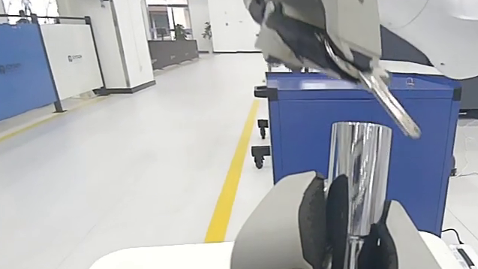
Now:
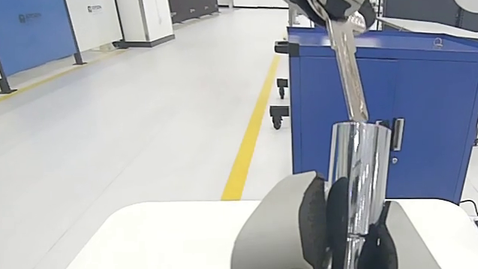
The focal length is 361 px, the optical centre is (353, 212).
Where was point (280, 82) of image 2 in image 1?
[260, 123]
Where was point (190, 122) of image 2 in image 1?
[172, 164]
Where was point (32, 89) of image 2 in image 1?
[12, 137]
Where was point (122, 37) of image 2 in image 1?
[103, 84]
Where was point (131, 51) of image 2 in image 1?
[112, 98]
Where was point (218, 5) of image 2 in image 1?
[198, 51]
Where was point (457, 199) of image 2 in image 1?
[438, 229]
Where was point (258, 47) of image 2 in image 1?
[238, 91]
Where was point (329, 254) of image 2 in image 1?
moved
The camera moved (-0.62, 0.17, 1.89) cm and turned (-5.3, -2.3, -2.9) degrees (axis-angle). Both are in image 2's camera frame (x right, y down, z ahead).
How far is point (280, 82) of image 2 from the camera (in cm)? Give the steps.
In image 1: (260, 123)
Lens distortion: small
Without the rotation = (260, 123) rotated by (5.3, 2.3, 2.9) degrees = (278, 83)
Disparity in x = 278 - 280 = -2 px, too small to triangulate
Depth ≈ 346.3 cm
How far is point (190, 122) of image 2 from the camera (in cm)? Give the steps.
In image 1: (172, 164)
Lens distortion: small
Without the rotation = (172, 164) rotated by (5.3, 2.3, 2.9) degrees = (190, 122)
Disparity in x = 190 - 190 = 0 px, too small to triangulate
Depth ≈ 277.0 cm
